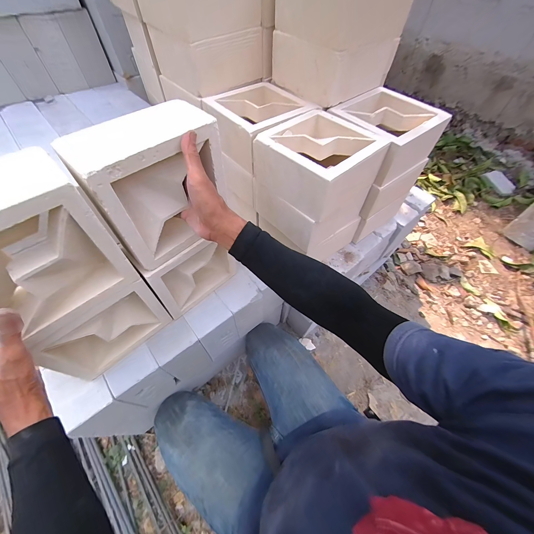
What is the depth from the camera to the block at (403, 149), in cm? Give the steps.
Edge pixels: (329, 109), (451, 117)
Actual span across the view ≈ 29.4 cm
Span in the image = √((451 - 329)² + (117 - 109)²) = 122 px
Focal length ≈ 240 px
Depth = focal length · actual span / span in the image = 240 · 29.4 / 122 = 57.8 cm
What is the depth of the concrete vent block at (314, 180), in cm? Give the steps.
Edge pixels: (252, 149), (387, 149)
Actual span across the view ≈ 28.4 cm
Span in the image = 387 - 252 = 135 px
Depth = focal length · actual span / span in the image = 240 · 28.4 / 135 = 50.5 cm
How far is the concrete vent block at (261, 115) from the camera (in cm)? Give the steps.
Edge pixels: (288, 92), (226, 155)
Actual span across the view ≈ 21.9 cm
Span in the image = √((288 - 226)² + (155 - 92)²) = 88 px
Depth = focal length · actual span / span in the image = 240 · 21.9 / 88 = 59.7 cm
